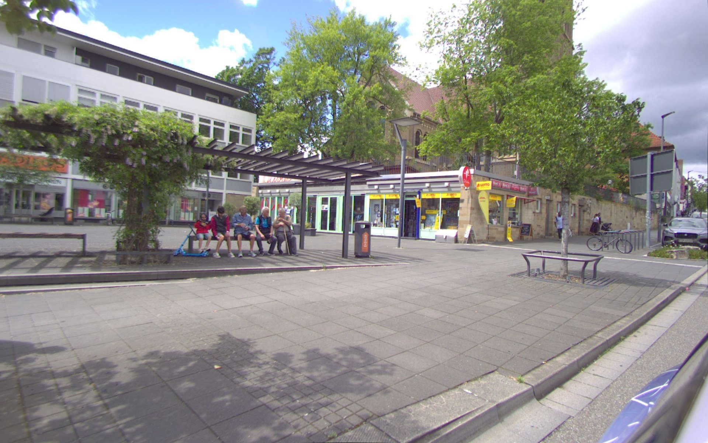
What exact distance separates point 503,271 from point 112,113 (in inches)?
363

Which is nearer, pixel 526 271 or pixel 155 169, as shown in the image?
pixel 155 169

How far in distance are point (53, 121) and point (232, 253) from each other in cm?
483

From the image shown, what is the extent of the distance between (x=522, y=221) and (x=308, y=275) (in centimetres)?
1826

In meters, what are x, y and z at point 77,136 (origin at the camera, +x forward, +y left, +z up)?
(6.61, 4.90, 1.40)

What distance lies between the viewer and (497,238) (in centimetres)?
2002

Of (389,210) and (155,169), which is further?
(389,210)

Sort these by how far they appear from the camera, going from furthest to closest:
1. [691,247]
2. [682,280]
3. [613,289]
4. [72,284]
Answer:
[691,247] → [682,280] → [613,289] → [72,284]

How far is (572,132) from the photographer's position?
792 cm

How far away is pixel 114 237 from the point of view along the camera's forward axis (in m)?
7.29

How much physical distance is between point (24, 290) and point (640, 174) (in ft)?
84.6

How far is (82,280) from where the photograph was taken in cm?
595

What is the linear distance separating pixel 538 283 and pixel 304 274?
486 cm

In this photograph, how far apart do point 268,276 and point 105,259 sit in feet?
11.1

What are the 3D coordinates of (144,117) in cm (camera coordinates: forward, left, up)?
(738, 414, 192)

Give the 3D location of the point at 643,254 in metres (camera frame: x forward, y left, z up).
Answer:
(14.94, -12.00, -1.46)

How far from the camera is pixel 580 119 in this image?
8.71 meters

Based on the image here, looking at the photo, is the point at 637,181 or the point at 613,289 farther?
the point at 637,181

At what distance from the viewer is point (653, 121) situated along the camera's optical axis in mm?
49852

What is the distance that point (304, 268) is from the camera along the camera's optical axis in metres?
8.08

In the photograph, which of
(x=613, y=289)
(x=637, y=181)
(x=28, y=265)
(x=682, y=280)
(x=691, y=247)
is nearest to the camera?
(x=28, y=265)

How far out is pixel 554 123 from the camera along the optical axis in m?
7.94

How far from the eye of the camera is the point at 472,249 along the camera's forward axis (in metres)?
14.8
